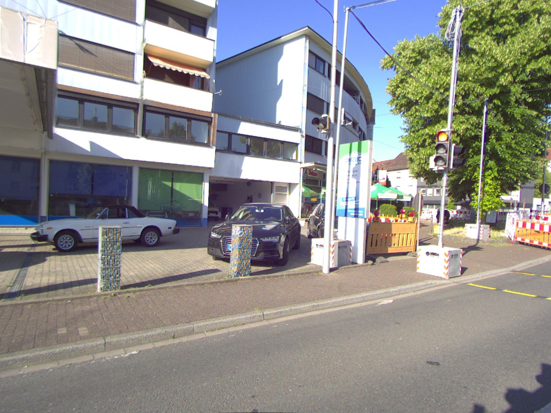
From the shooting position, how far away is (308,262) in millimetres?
8412

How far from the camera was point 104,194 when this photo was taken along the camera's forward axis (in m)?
15.4

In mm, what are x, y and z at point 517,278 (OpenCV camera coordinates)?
(5436, 1567, 7835)

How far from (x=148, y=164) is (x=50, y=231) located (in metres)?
8.06

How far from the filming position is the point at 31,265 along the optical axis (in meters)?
6.88

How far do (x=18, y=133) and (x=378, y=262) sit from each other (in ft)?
46.0

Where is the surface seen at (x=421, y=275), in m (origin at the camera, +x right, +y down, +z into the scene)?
(3.18, 1.46, 7.51)

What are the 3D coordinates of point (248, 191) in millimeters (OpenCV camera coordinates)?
(-1959, -1077, 24565)

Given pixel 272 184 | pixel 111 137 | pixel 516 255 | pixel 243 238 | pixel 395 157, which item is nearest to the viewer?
pixel 243 238

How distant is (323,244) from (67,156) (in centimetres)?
1267

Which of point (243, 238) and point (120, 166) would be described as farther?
point (120, 166)

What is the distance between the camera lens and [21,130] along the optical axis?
13014 millimetres

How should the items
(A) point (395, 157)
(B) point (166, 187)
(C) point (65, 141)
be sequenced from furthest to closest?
(A) point (395, 157)
(B) point (166, 187)
(C) point (65, 141)

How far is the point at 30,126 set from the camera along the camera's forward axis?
42.7 feet

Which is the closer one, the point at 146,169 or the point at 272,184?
the point at 146,169

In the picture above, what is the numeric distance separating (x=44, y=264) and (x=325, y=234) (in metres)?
6.43

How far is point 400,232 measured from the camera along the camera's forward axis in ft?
35.1

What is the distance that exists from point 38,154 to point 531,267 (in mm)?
17848

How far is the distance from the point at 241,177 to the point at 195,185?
5040 millimetres

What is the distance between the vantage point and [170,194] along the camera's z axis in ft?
56.5

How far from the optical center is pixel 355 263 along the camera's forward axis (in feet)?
27.3

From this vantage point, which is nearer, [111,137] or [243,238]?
[243,238]

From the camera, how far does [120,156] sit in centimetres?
1522
